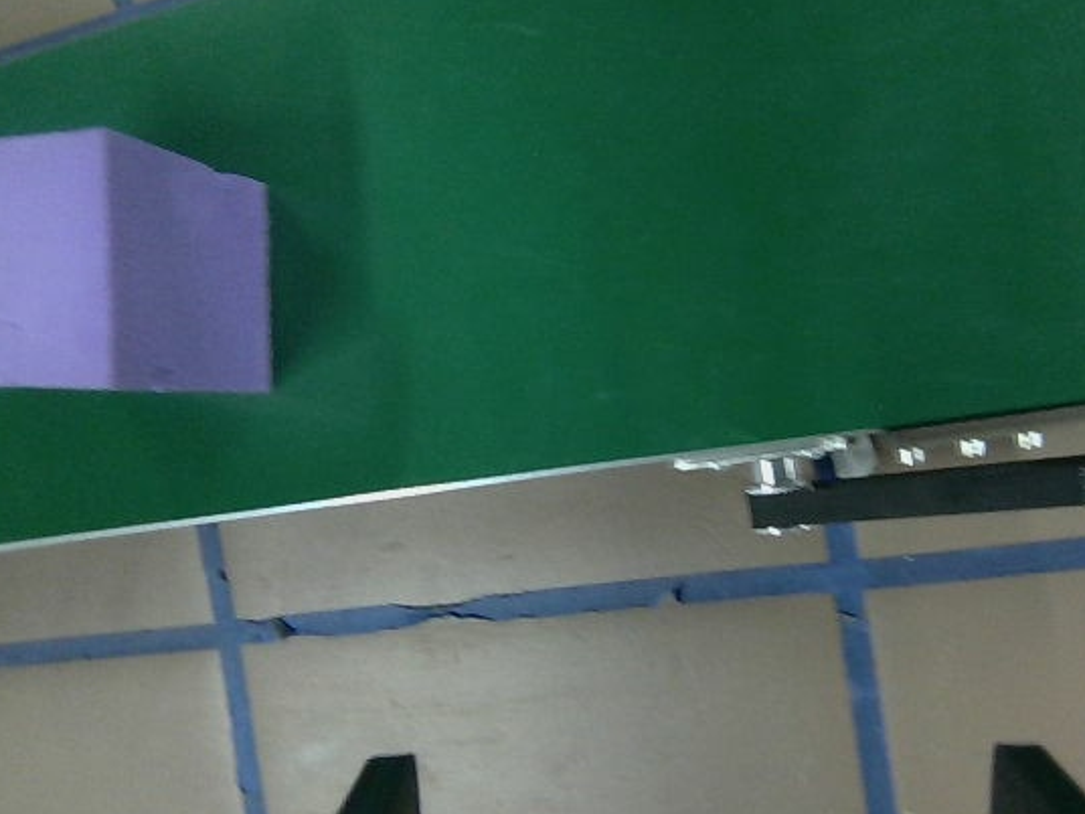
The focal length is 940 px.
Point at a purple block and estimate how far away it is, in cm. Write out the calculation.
Pixel: (169, 288)
Edges: (124, 136), (124, 389)
Span in pixels = 389 − 136 = 253 px
Physical span ≈ 6.6 cm
Depth = focal length × physical span / span in pixels = 940 × 6.6 / 253 = 24.5 cm
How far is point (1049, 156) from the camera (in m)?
0.22
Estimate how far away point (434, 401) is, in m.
0.27
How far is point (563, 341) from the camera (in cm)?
25.6
